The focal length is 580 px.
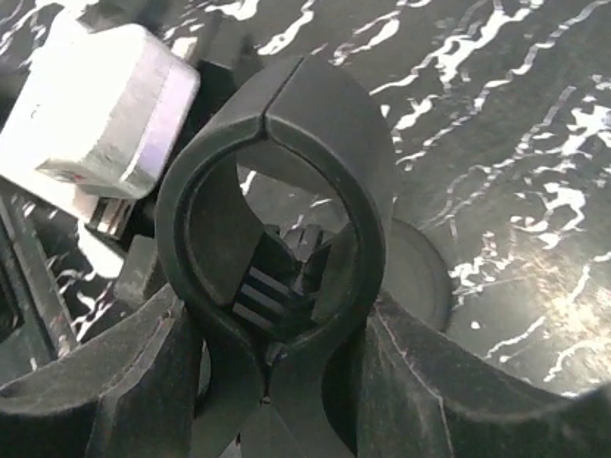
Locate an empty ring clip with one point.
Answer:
(295,94)

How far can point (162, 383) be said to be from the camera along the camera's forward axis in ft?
0.284

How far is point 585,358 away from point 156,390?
0.346 m

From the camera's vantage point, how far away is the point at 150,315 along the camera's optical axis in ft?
0.350

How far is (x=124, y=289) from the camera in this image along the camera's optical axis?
0.643ft

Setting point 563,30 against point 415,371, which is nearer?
point 415,371

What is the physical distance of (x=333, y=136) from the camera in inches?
3.88

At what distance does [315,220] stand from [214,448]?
1.029 feet

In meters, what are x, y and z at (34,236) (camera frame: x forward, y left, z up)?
(0.539, 0.258, -0.007)

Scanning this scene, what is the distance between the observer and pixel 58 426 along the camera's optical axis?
4.7 cm

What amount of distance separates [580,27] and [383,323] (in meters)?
0.370

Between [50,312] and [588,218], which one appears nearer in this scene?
[588,218]

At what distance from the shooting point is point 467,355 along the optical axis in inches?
3.61

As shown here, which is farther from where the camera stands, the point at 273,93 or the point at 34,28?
the point at 34,28

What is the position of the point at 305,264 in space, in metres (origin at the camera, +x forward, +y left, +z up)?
(0.142, 0.000, -0.009)

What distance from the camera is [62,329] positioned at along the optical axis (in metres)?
0.514

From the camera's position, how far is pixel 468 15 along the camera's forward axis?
0.421 meters

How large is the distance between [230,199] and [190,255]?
0.023 metres
